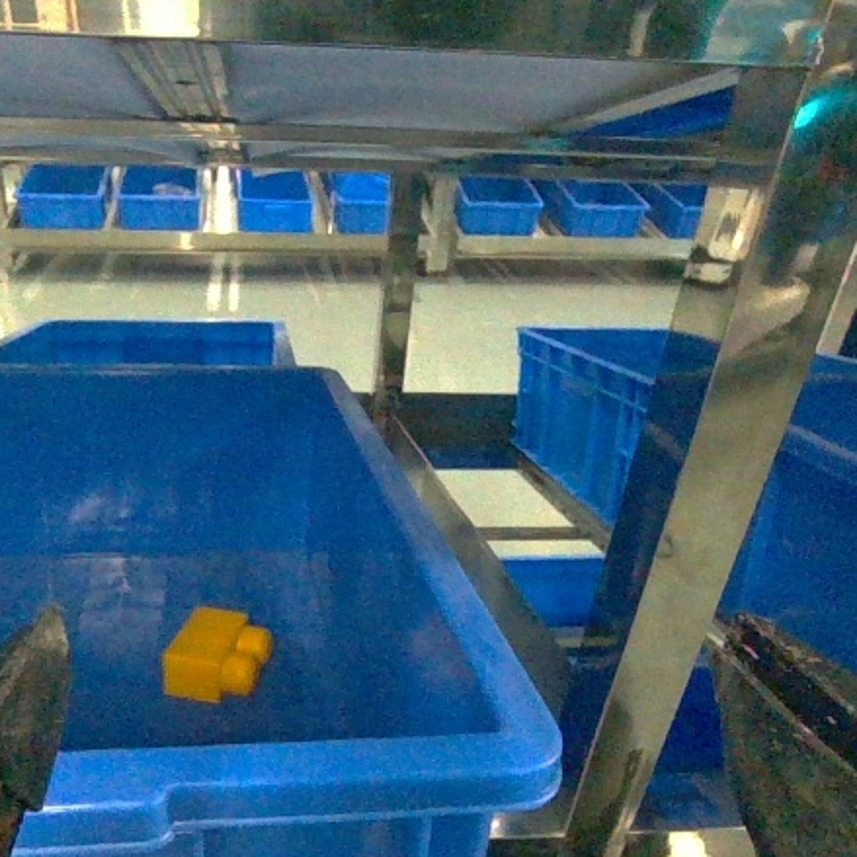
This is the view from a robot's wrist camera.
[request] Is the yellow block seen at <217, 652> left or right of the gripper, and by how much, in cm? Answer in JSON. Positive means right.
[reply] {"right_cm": -7.0}
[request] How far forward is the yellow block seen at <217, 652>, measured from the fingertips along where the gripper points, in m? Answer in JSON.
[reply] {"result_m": 0.304}
